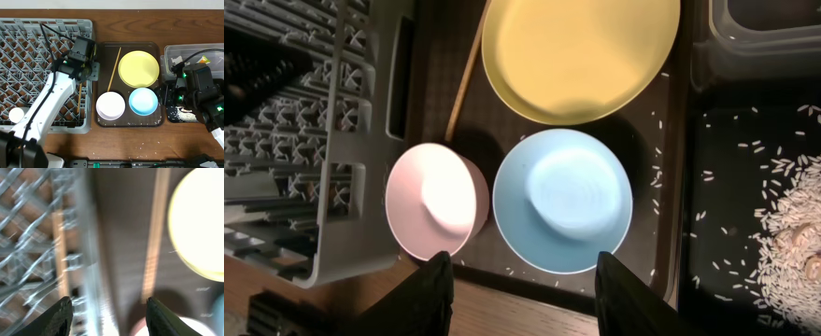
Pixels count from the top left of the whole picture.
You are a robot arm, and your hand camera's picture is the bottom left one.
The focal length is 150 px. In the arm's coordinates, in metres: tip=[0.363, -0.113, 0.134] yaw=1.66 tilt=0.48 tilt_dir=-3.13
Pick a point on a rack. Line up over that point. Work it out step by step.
Rack: at (59, 251)
Spot straight below the gripper: (103, 275)
Offset right in the picture ≈ -0.061 m
Offset up in the picture ≈ 0.036 m
Picture right, in the arm's axes = (cos(yaw), sin(yaw)) = (cos(1.66), sin(1.66)) = (-0.089, 0.996)
Picture up, in the arm's axes = (-sin(yaw), cos(yaw)) = (-0.996, -0.089)
Move = offset right · picture right + offset up · picture up = -0.061 · (-0.089, 0.996) + 0.036 · (-0.996, -0.089) = (-0.030, -0.064) m
Target = tip + move = (0.363, -0.113) + (-0.030, -0.064) = (0.333, -0.177) m
Distance to move = √((-0.030)² + (-0.064)²) = 0.071 m
Lined up to begin with (within 0.02 m)? 0.071 ≥ 0.02, so no
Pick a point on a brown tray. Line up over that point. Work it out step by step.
Brown tray: at (124, 232)
Spot straight below the gripper: (103, 275)
Offset right in the picture ≈ 0.033 m
Offset up in the picture ≈ 0.066 m
Picture right, in the arm's axes = (cos(yaw), sin(yaw)) = (cos(1.66), sin(1.66)) = (-0.089, 0.996)
Picture up, in the arm's axes = (-sin(yaw), cos(yaw)) = (-0.996, -0.089)
Move = offset right · picture right + offset up · picture up = 0.033 · (-0.089, 0.996) + 0.066 · (-0.996, -0.089) = (-0.069, 0.027) m
Target = tip + move = (0.363, -0.113) + (-0.069, 0.027) = (0.294, -0.086) m
Distance to move = √((-0.069)² + 0.027²) = 0.074 m
Lined up to begin with (within 0.02 m)? 0.074 ≥ 0.02, so no
